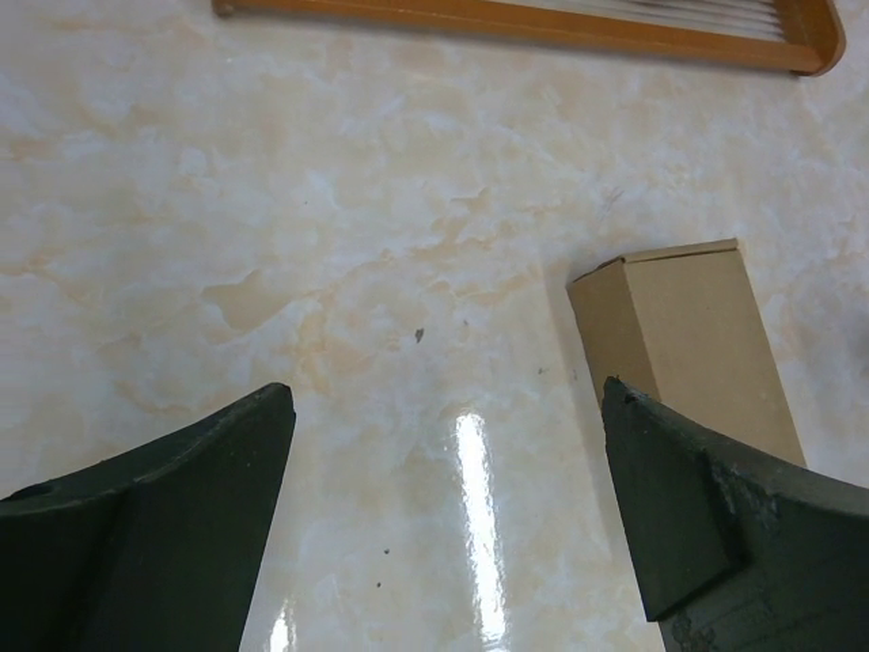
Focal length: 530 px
please estimate depth for the box near column 668, row 318
Answer in cm. No need to be exact. Spell it out.
twenty-nine centimetres
sideways offset the box near column 668, row 318 vs gripper
Answer in cm. No need to be exact. Spell it out.
right by twelve centimetres
